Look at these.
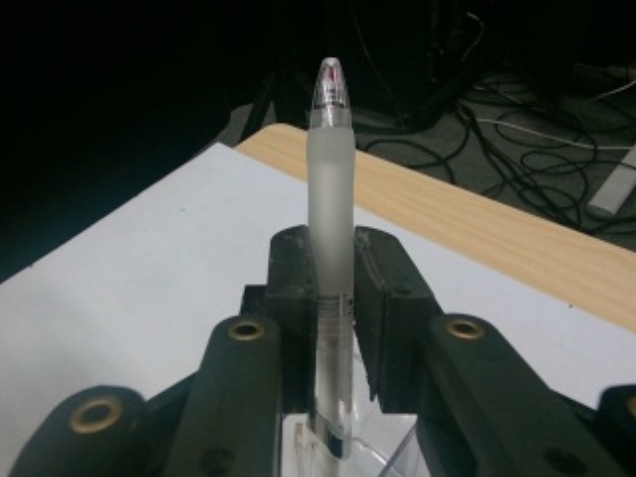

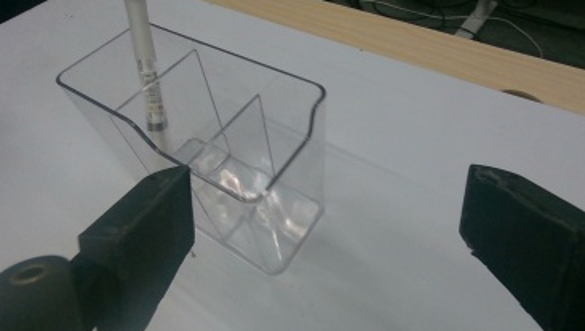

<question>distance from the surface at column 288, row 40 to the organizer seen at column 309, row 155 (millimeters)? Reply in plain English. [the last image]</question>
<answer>A straight line from the surface at column 288, row 40 to the organizer seen at column 309, row 155 would be 234 mm long.</answer>
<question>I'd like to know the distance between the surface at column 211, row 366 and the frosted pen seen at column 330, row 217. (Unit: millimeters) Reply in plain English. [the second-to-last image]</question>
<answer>In the real scene, the surface at column 211, row 366 and the frosted pen seen at column 330, row 217 are separated by 45 mm, point to point.</answer>
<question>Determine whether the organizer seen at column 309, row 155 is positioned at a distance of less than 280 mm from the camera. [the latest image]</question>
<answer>Yes</answer>
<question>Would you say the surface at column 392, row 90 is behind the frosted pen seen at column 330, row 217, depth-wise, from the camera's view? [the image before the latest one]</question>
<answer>Yes</answer>
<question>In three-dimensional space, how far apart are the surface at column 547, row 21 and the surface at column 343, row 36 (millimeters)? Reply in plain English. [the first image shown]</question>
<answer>The estimated distance from the surface at column 343, row 36 to the surface at column 547, row 21 is 720 mm.</answer>
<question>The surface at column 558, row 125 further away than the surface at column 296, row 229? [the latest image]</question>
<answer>Yes</answer>
